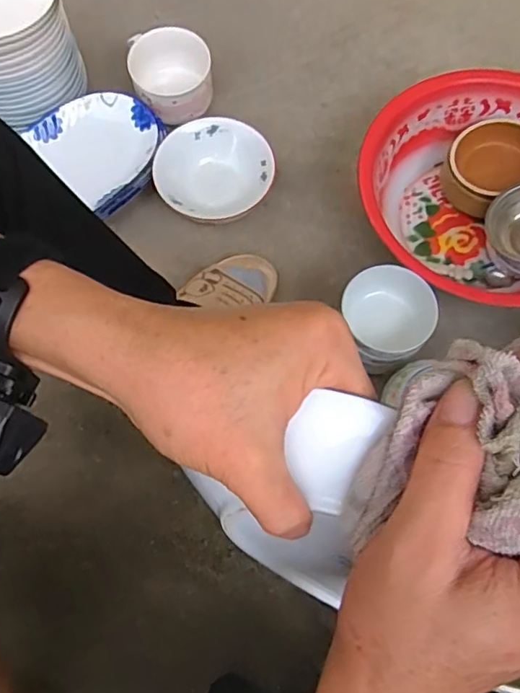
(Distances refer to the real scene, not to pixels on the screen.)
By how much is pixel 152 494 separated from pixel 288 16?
0.867m

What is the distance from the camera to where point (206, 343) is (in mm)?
216

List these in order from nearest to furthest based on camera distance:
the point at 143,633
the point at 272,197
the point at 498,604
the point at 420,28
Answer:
the point at 498,604 → the point at 143,633 → the point at 272,197 → the point at 420,28

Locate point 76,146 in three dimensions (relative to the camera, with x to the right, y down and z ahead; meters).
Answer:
(-0.289, -0.316, 0.872)

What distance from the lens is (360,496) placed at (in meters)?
0.225

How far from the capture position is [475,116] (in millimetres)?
866

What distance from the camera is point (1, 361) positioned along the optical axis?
0.240 m

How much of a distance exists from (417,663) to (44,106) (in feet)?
2.997

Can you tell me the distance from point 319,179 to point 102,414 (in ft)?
1.673

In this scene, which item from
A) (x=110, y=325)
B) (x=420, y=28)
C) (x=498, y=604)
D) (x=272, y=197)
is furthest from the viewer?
(x=420, y=28)

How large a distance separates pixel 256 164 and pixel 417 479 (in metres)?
0.734

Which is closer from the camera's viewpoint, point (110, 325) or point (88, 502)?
point (110, 325)

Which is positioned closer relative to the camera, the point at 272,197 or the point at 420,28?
the point at 272,197

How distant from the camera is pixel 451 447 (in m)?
0.200

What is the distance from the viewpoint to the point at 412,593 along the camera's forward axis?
0.194 m

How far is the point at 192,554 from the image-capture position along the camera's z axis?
794 mm

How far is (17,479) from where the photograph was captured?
31.99 inches

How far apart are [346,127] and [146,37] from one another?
1.167 ft

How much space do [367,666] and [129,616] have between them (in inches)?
26.88

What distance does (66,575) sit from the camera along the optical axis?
78.6 centimetres

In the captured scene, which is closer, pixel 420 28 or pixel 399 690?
pixel 399 690

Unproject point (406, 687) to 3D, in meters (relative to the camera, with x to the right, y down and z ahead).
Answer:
(0.052, 0.122, 0.197)

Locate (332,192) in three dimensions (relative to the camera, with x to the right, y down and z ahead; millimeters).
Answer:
(116, -249, 895)
